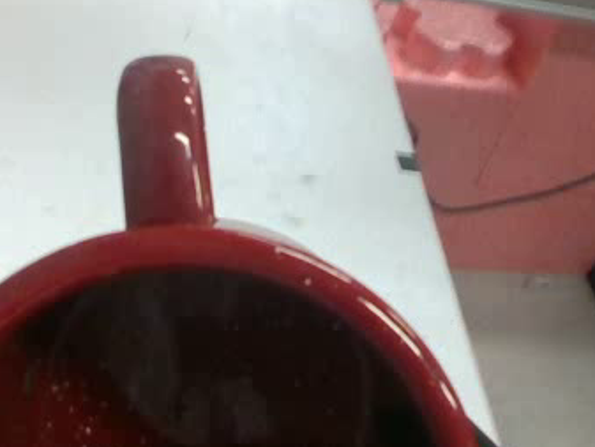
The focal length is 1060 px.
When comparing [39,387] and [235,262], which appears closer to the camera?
[235,262]

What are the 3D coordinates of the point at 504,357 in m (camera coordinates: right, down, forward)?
(0.268, 0.175, 1.393)

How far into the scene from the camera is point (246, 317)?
0.193 meters

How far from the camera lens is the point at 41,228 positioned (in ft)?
1.841

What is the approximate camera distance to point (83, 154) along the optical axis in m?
0.612

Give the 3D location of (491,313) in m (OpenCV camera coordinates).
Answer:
(0.261, 0.122, 1.443)

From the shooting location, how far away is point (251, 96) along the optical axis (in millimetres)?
693

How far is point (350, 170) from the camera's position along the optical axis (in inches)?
26.10

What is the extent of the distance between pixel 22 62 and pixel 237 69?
140 mm

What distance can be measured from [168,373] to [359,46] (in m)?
0.596

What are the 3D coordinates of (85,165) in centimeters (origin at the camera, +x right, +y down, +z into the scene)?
(-12.1, -3.3, 60.6)

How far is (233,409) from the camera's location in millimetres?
198

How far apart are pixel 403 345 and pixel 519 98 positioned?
3.715 ft

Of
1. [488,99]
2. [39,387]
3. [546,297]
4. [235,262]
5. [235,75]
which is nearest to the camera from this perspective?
[235,262]

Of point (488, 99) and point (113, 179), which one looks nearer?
point (113, 179)

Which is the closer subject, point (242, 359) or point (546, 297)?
point (242, 359)

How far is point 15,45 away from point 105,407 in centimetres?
51.5

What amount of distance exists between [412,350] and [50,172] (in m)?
0.471

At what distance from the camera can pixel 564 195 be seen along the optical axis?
4.558 ft

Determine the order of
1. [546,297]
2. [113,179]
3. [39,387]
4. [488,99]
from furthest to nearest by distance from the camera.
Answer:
[546,297]
[488,99]
[113,179]
[39,387]

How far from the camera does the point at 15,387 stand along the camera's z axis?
0.610ft

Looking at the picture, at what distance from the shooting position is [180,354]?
0.196 meters

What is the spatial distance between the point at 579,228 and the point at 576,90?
0.252 meters
